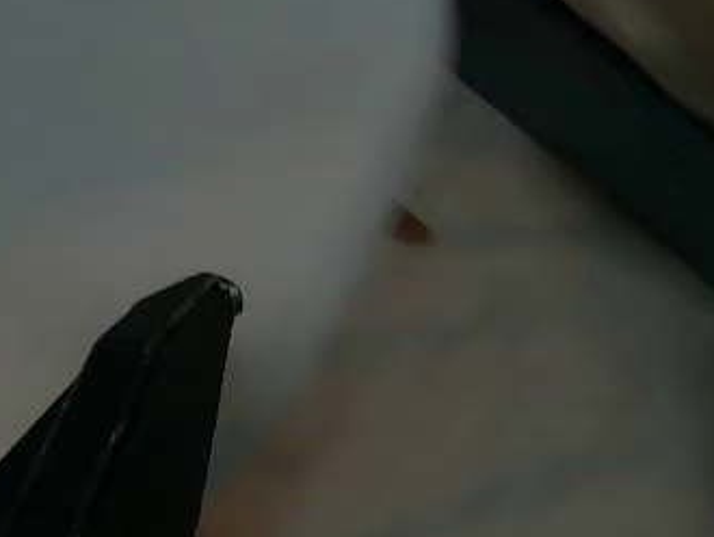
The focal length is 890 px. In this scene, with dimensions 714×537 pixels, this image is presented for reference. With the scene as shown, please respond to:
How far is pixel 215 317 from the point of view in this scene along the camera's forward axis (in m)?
0.10

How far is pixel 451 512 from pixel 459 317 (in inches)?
6.91

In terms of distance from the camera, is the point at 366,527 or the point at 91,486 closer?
the point at 91,486

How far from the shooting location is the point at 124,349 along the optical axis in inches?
3.42

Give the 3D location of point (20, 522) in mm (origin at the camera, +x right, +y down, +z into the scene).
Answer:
(-26, 19, 72)

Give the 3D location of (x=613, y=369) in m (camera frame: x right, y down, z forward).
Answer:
(0.237, 0.092, 0.804)

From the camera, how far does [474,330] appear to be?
831 mm

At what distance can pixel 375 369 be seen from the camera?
2.737 ft

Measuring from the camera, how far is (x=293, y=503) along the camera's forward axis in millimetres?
817

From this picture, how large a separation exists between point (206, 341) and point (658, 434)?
756mm

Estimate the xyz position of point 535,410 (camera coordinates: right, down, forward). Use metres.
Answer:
(0.164, 0.129, 0.807)

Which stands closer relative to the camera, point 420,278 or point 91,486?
point 91,486

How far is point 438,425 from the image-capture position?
81.5 cm

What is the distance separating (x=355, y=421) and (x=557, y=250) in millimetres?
250

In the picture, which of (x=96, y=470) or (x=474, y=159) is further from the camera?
(x=474, y=159)

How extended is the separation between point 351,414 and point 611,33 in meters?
0.41

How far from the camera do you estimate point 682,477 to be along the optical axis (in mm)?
775

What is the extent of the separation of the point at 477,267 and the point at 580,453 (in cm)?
19.7

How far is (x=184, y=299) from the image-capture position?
0.325ft

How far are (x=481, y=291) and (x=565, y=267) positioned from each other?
8.4 cm

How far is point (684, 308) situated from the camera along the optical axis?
2.641 feet
